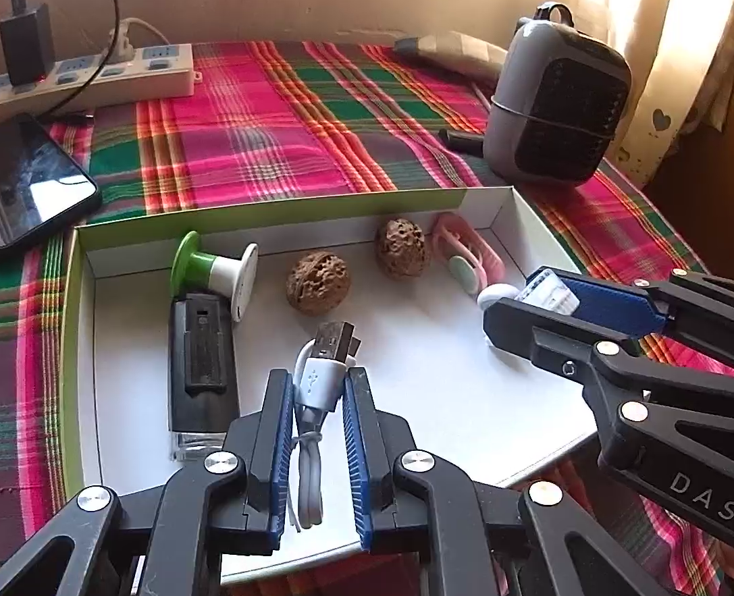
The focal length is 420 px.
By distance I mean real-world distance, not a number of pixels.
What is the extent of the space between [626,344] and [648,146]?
35.99 inches

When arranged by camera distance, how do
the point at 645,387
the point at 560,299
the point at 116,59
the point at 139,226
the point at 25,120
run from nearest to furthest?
the point at 645,387 < the point at 560,299 < the point at 139,226 < the point at 25,120 < the point at 116,59

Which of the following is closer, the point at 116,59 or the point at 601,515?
the point at 601,515

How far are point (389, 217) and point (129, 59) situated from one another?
0.904 feet

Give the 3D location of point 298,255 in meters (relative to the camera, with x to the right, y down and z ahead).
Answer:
(-0.035, -0.022, 0.210)

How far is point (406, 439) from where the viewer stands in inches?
3.72

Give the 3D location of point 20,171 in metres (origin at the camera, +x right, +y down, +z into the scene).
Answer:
(-0.222, -0.081, 0.190)

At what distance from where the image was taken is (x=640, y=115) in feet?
2.305

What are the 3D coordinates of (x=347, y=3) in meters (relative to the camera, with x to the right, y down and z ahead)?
(-0.014, -0.377, 0.436)

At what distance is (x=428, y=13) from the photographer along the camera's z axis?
487mm

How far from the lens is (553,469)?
0.563 ft

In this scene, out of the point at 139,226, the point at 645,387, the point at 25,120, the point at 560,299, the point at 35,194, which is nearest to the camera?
the point at 645,387

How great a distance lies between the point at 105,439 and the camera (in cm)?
13.0

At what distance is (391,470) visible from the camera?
80mm

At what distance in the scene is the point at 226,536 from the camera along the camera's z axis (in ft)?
0.214

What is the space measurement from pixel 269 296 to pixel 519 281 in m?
0.147

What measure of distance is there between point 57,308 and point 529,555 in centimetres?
20.4

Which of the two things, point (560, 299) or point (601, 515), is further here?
point (601, 515)

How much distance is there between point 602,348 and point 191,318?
14.4 cm

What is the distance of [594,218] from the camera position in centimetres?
32.2

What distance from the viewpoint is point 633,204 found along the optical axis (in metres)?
0.370

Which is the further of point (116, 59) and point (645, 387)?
point (116, 59)

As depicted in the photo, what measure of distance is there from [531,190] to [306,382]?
0.273 meters
